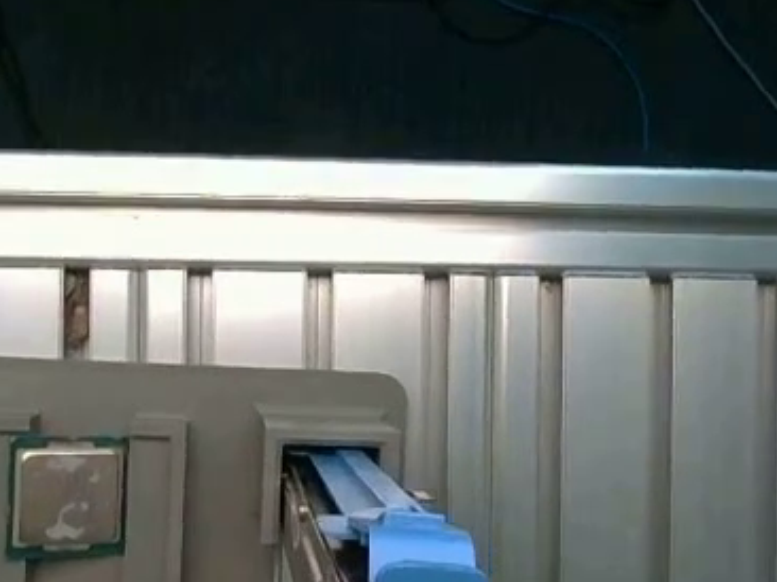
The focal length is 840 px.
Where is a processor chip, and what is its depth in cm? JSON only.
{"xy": [64, 478], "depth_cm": 25.7}
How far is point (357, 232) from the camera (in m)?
0.28
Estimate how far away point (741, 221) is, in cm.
29.4
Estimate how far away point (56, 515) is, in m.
0.26
